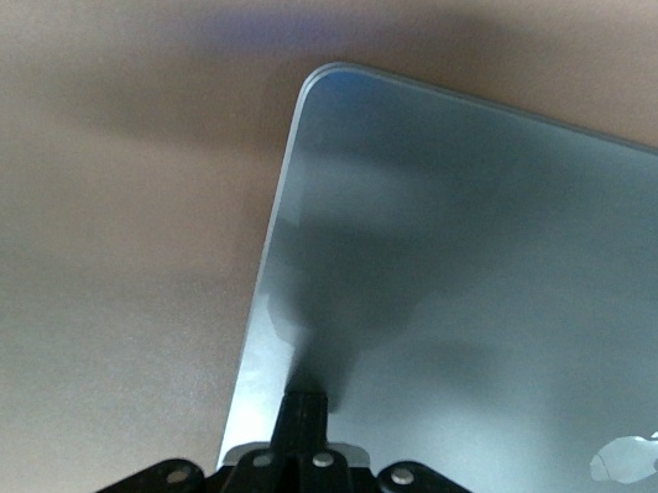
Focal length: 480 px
Input: Between point column 646, row 80 and point column 225, row 314, what's closest to the camera?
a) point column 225, row 314
b) point column 646, row 80
Output: b
Input: Between point column 277, row 426 and point column 3, row 419, what's closest to the camera?
a) point column 277, row 426
b) point column 3, row 419
Output: a
Input: Between point column 100, row 315 and point column 250, row 459, what's closest to the camera?
a) point column 100, row 315
b) point column 250, row 459
Output: b
Input: Tell me the distance between the camera and point column 359, row 19.
a) 10 cm
b) 22 cm
Output: a
